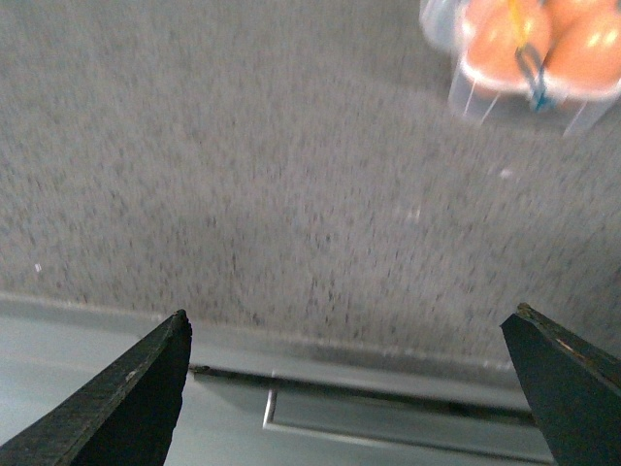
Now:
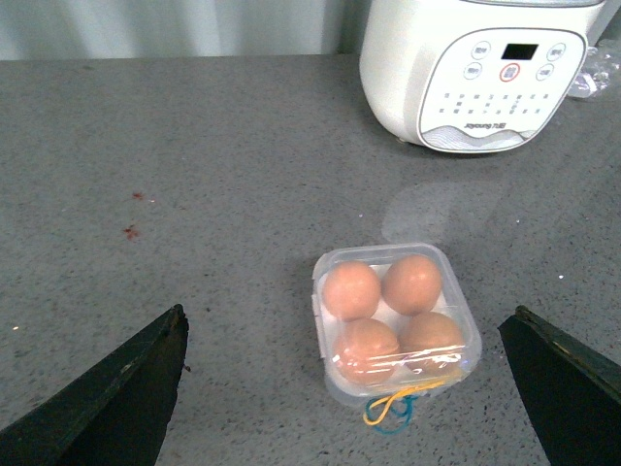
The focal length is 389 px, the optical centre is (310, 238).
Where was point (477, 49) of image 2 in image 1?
out of view
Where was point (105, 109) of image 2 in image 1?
out of view
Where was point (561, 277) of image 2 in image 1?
out of view
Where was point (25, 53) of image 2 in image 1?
out of view
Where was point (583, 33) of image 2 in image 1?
out of view
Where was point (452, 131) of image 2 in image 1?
out of view
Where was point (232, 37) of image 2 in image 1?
out of view
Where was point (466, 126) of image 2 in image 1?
out of view
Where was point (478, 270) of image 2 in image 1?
out of view
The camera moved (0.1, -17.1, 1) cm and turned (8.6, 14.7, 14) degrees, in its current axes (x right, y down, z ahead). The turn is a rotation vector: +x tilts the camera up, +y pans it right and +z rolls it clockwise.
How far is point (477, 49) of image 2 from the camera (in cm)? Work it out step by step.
Same point in image 1: out of view, so can't triangulate
Depth by eye ≈ 34.0 cm
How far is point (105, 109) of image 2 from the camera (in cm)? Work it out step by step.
Same point in image 1: out of view, so can't triangulate
Depth by eye ≈ 47.8 cm
